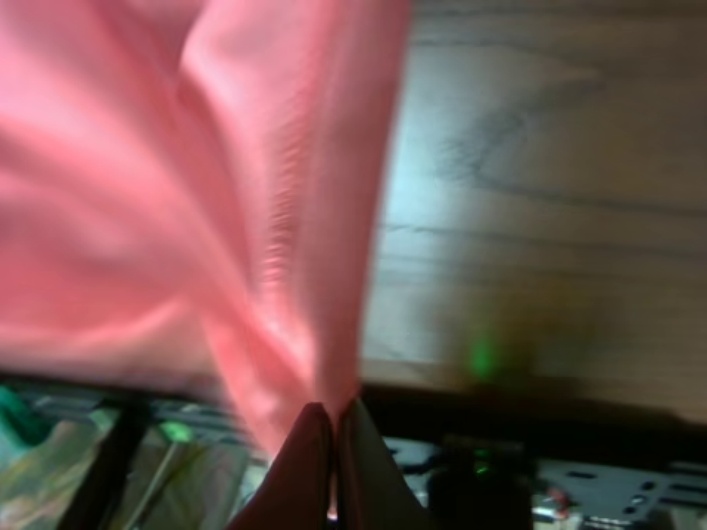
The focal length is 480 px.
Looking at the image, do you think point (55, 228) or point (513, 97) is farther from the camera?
point (55, 228)

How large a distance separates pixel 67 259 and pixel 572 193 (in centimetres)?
24.0

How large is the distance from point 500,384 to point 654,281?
10.3cm

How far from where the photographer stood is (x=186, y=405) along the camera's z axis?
1.083ft

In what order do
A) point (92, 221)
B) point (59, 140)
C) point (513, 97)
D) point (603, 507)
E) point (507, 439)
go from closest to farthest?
point (513, 97)
point (59, 140)
point (92, 221)
point (507, 439)
point (603, 507)

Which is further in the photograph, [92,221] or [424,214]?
[92,221]

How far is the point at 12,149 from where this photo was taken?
8.10 inches

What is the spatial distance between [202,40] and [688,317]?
9.23 inches

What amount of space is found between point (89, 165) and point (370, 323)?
0.516 ft

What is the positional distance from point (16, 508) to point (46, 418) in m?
1.200

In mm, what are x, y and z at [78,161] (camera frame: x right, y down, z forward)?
(-122, -46, 206)

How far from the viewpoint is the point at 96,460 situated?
332 millimetres

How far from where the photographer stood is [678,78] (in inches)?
6.02

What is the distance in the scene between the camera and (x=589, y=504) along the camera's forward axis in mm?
311

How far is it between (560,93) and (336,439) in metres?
0.137

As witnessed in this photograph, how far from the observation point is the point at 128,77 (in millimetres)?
175

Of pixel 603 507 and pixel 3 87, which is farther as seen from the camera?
pixel 603 507

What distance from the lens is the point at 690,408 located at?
0.265 m

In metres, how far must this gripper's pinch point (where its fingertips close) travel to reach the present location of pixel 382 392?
0.216

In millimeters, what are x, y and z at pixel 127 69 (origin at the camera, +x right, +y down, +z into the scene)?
(-84, -73, 173)

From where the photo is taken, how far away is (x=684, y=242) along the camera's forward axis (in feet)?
0.635

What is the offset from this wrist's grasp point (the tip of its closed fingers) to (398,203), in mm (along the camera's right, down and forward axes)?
(23, -60, 109)

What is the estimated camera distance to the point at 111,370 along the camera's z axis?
316mm

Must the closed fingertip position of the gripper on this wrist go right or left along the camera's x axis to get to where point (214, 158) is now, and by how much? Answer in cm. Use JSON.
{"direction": "left", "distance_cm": 5.2}

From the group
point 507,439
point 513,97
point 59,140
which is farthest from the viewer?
point 507,439

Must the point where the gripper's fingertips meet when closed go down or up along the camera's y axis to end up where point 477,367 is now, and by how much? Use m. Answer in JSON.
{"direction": "down", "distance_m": 0.023}

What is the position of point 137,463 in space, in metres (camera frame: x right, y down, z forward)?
(-0.161, 0.147, 0.348)
